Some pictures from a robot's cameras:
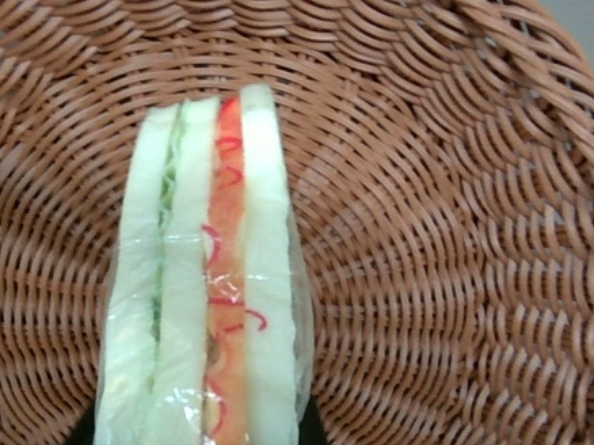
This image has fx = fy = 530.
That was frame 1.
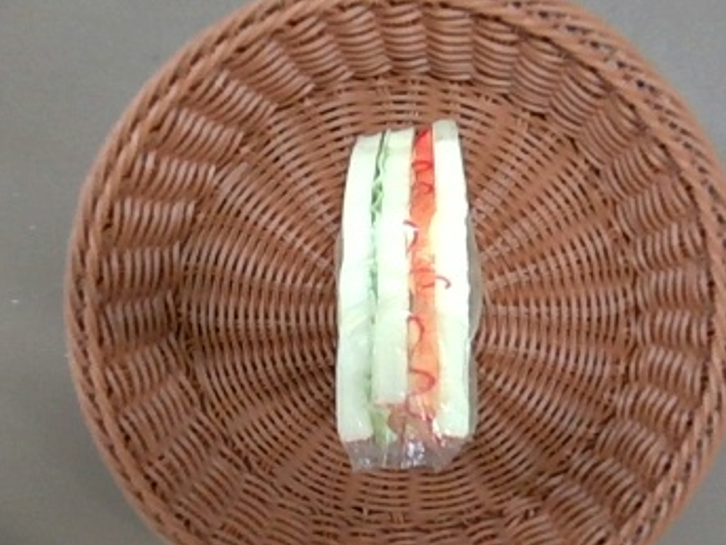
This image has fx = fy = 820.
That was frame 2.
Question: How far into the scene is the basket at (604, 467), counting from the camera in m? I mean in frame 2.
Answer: 0.377

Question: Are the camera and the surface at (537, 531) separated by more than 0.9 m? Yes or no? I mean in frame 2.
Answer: no

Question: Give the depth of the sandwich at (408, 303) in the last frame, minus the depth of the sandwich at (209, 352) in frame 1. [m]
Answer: 0.174

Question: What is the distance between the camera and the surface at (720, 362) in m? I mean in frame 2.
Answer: 0.335

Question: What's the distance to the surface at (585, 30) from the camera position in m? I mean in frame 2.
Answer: 0.331

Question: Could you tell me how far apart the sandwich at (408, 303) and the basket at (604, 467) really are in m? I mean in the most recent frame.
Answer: 0.150

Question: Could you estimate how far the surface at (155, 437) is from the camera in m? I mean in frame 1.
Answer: 0.113

